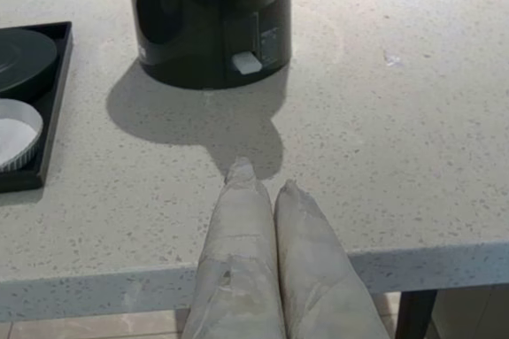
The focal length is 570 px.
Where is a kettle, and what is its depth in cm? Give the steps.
Position in the image: (211, 3)
Endpoints: (133, 6), (290, 5)
Apparent size = √((290 - 133)² + (6 - 5)²) = 157 px
Physical size ≈ 11.4 cm
Distance = focal length × physical size / apparent size = 570 × 11.4 / 157 = 41.4 cm
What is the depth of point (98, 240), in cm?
31.5
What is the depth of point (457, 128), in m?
0.36
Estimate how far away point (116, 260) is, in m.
0.30
